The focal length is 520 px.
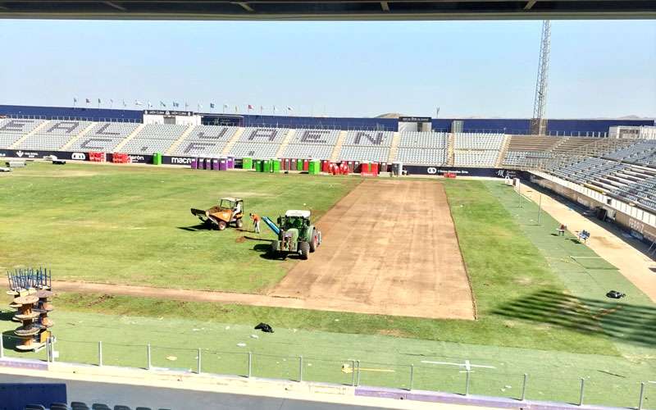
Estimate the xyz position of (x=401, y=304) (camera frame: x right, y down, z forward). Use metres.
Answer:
(3.02, 4.10, 21.41)

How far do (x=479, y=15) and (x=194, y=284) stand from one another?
1717cm

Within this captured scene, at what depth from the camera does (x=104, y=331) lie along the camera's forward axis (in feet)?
57.3

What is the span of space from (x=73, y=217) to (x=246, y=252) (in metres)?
16.5

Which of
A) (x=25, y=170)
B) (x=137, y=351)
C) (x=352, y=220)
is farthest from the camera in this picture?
(x=25, y=170)

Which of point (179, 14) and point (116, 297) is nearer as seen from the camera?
point (179, 14)

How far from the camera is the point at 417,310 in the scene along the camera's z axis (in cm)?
2075

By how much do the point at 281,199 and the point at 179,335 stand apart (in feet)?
108

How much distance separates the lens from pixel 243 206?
45688 mm

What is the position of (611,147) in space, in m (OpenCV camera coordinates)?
(39.96, -8.15, 73.31)

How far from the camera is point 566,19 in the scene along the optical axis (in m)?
10.7

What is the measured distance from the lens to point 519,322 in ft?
64.0

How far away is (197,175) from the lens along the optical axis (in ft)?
237

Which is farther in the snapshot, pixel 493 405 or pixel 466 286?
pixel 466 286

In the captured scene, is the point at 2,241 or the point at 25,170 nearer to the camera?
the point at 2,241

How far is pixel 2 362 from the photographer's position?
14.8 metres

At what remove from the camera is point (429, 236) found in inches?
1399

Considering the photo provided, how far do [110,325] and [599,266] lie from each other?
2440cm

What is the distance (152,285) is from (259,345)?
329 inches

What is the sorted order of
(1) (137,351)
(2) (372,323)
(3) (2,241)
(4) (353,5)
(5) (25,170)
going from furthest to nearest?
(5) (25,170), (3) (2,241), (2) (372,323), (1) (137,351), (4) (353,5)

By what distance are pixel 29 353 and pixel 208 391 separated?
6.27 m

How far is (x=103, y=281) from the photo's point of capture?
76.2ft

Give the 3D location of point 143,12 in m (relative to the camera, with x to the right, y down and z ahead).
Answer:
(-4.14, -4.33, 11.70)
